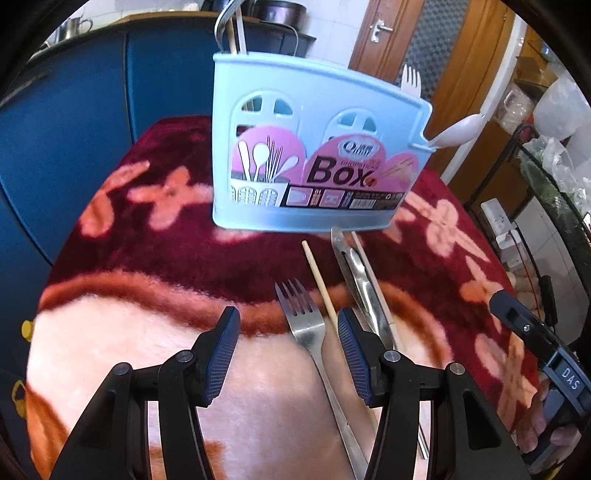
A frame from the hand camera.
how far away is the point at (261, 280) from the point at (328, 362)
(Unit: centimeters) Approximately 7.4 centimeters
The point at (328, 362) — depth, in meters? Approximately 0.133 meters
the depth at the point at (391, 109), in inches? Approximately 4.8 inches
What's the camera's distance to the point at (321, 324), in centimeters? Approximately 14.5 centimeters
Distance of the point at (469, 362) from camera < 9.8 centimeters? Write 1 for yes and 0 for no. 0
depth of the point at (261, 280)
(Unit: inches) Approximately 6.4 inches
